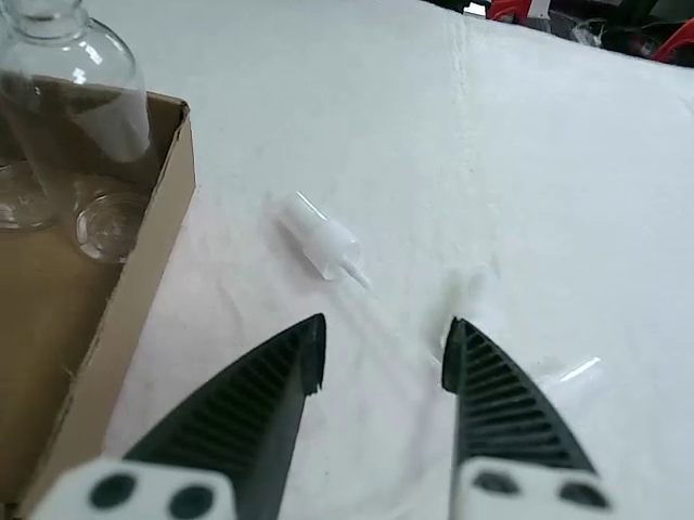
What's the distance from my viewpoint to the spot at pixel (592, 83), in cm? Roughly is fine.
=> 34 centimeters
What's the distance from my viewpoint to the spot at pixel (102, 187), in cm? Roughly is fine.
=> 20 centimeters
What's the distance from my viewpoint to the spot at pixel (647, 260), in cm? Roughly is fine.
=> 26 centimeters
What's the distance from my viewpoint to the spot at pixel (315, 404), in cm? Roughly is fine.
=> 19 centimeters
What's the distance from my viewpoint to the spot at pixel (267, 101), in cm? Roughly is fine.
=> 28 centimeters
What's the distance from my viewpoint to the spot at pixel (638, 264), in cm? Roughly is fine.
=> 26 centimeters
